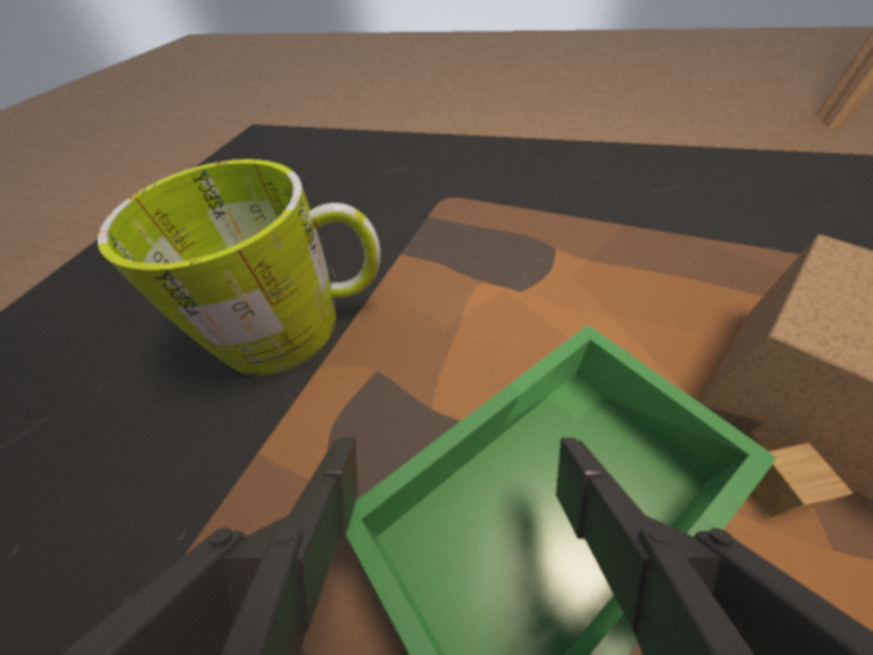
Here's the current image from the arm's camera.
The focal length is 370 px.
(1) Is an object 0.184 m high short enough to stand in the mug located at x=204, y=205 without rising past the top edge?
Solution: nope
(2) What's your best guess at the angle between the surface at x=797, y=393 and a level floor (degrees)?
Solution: 90
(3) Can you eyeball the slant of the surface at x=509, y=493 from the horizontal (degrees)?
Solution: 0
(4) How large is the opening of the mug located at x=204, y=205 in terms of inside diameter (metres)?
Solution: 0.090
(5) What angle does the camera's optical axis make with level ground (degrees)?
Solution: 50
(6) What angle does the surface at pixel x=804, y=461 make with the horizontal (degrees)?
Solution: 0
